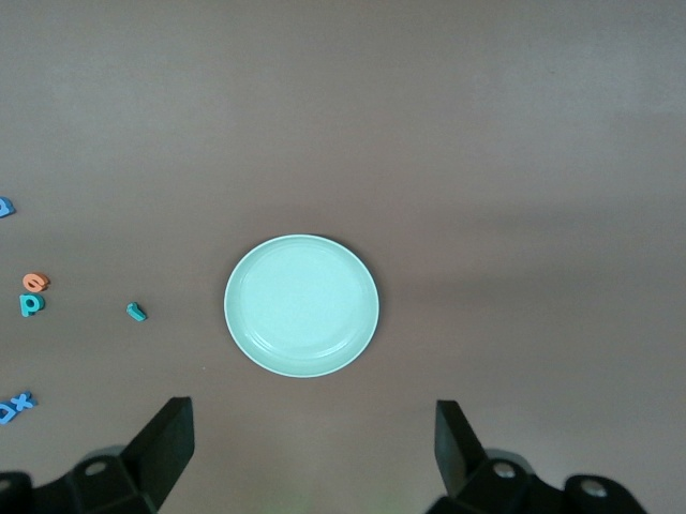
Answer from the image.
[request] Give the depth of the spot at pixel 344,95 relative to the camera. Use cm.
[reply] Its depth is about 48.7 cm.
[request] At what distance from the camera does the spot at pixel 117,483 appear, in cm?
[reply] About 10.1 cm from the camera.
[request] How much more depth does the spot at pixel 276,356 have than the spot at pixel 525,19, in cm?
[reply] My estimate is 9.9 cm.
